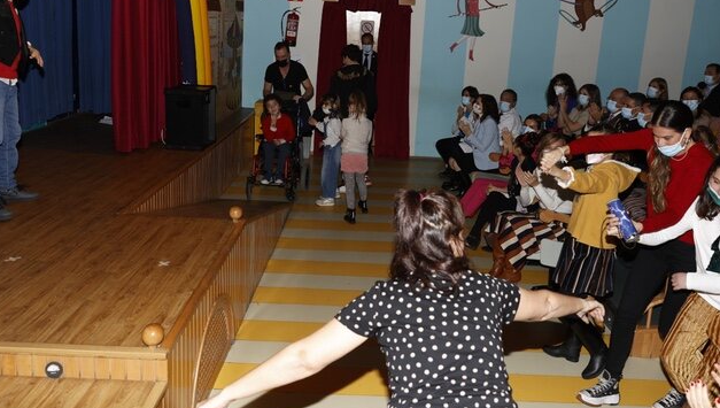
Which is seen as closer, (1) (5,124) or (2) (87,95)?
(1) (5,124)

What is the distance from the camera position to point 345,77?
8.40 meters

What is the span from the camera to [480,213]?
22.8 ft

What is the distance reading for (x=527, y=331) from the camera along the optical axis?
530cm

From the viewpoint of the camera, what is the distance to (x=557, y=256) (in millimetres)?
5276

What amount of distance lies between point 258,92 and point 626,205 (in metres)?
6.87

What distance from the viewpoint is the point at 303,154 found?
9.49m

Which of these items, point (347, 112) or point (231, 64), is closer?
point (347, 112)

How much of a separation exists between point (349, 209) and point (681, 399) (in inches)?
165

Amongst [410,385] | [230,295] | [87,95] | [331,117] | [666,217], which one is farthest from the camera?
[87,95]

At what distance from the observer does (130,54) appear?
7207 mm

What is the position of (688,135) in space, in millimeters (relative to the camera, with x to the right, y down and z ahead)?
(1723, -361, 3974)

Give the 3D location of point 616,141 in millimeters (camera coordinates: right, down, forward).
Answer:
(1488, -360, 4416)

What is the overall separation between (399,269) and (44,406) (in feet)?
5.39

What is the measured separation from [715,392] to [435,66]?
26.4ft

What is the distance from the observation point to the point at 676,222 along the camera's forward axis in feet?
12.6

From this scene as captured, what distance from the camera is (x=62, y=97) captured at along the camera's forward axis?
358 inches

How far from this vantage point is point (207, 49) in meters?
8.64

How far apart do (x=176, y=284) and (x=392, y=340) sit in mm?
2223

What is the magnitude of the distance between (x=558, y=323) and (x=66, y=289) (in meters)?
3.29

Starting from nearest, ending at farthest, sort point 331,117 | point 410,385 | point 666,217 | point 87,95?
point 410,385, point 666,217, point 331,117, point 87,95

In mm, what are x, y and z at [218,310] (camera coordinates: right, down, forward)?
(-802, 607, 4411)
